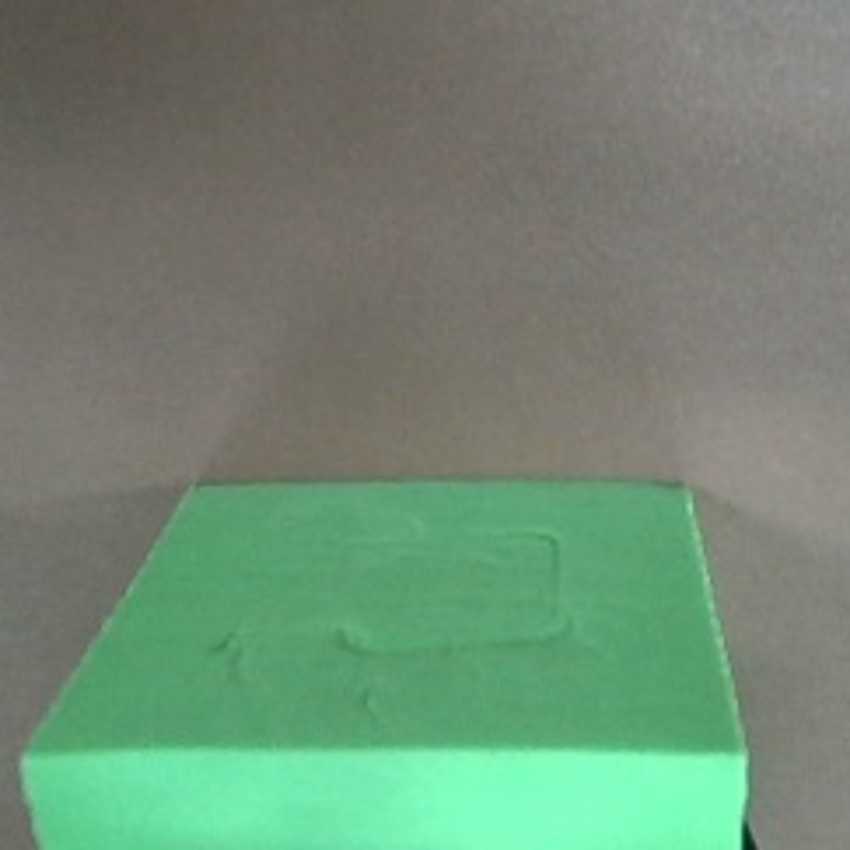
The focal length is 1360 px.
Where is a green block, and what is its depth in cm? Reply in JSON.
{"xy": [386, 781], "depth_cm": 10.9}
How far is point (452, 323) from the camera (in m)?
0.163
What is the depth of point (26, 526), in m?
0.173
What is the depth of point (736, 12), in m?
0.152
